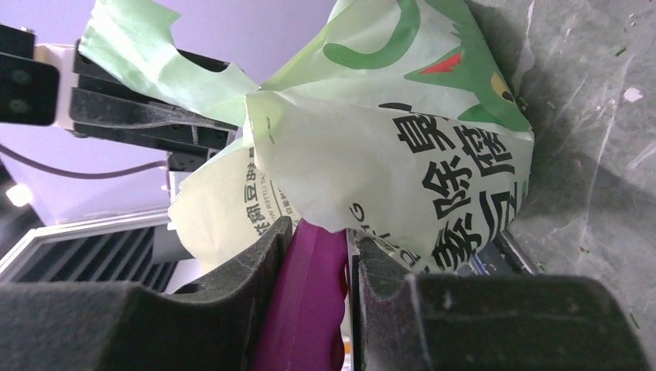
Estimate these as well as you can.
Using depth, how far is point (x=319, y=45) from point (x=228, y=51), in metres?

0.543 m

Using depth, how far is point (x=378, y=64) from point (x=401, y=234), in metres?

0.115 m

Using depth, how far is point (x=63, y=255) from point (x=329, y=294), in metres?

3.169 m

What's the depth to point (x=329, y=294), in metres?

0.093 m

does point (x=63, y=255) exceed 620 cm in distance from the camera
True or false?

false

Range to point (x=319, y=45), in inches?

8.5 in

